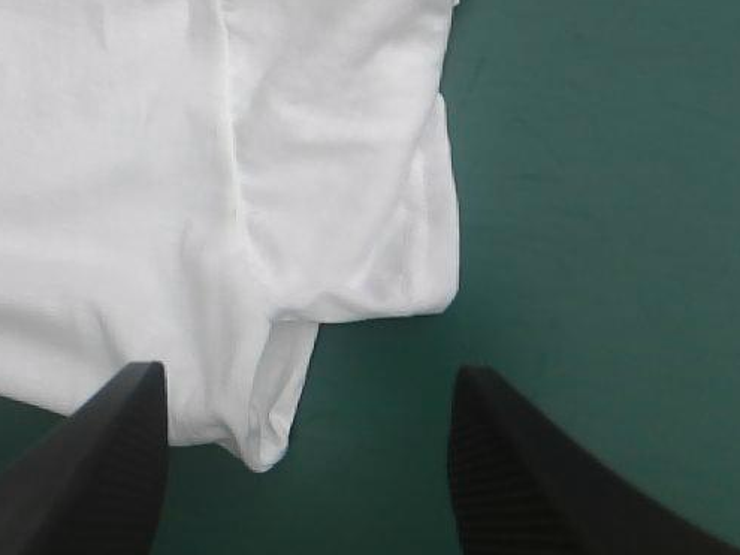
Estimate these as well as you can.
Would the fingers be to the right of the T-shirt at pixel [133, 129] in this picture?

yep

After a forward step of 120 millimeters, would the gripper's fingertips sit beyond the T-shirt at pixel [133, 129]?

nope

